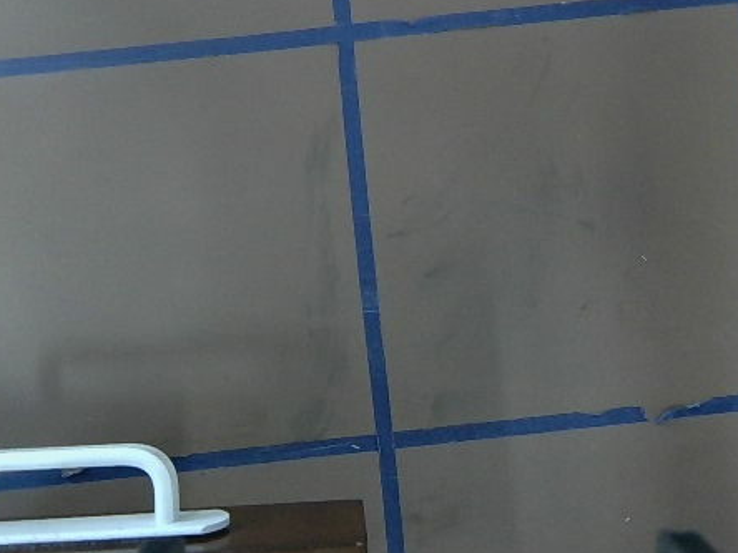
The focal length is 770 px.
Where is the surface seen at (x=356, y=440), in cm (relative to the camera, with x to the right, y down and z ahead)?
(-0.7, 9.8, 45.8)

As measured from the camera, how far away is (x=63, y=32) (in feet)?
1.454

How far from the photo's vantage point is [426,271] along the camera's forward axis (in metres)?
0.455

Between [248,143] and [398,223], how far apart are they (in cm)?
9.9

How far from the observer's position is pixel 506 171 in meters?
0.453

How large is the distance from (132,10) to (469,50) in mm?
198

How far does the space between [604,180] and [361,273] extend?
154 mm

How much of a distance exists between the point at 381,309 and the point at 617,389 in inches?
5.86

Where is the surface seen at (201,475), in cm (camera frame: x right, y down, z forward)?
(-9.9, 11.8, 45.7)

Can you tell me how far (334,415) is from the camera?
45.7 centimetres

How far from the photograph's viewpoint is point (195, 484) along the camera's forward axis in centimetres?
45.7

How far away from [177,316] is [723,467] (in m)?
0.339

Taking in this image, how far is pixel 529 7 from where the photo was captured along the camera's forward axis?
45.0 centimetres

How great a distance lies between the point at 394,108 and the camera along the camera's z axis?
45.0 centimetres

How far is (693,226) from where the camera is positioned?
458mm

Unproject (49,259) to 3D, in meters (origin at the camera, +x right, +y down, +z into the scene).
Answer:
(-0.187, -0.010, 0.449)

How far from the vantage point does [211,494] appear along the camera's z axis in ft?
1.501

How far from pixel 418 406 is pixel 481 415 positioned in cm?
3.8
